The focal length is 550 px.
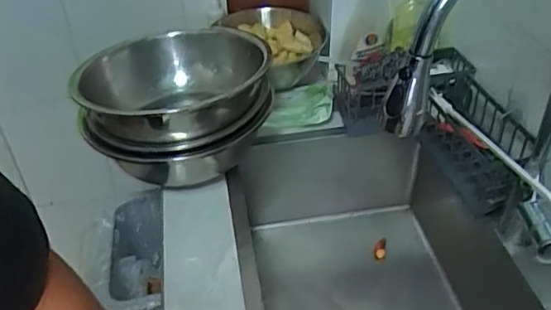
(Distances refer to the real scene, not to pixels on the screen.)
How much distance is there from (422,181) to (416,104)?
45.2 centimetres

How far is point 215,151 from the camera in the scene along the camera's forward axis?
0.797 m

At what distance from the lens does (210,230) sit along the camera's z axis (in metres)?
0.821

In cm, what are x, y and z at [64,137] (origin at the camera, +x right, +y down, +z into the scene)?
(-50.1, -4.2, 130.6)

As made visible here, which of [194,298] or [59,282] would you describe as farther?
[194,298]

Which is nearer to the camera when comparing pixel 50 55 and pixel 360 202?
pixel 360 202

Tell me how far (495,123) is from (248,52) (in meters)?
0.430

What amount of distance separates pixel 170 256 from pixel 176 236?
0.035m

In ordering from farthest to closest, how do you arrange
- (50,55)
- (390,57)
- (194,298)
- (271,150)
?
(50,55) > (271,150) > (390,57) > (194,298)

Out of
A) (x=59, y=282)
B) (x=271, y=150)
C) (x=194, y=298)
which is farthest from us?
(x=271, y=150)

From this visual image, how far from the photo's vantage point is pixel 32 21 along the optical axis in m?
1.208

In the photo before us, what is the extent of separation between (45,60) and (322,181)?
69.5cm

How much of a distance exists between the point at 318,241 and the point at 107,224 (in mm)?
391

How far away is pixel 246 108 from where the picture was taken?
85.5 cm

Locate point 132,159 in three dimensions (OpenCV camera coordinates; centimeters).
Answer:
(-21.0, 0.7, 80.6)

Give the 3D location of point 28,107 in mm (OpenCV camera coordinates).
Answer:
(-587, -113, 1303)

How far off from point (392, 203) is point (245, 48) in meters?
0.415

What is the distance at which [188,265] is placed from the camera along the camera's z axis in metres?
0.776

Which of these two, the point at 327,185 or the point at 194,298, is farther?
the point at 327,185

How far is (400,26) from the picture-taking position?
98.0cm

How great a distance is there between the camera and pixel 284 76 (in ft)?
3.440

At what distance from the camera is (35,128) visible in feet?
4.329

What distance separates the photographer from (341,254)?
1032 millimetres
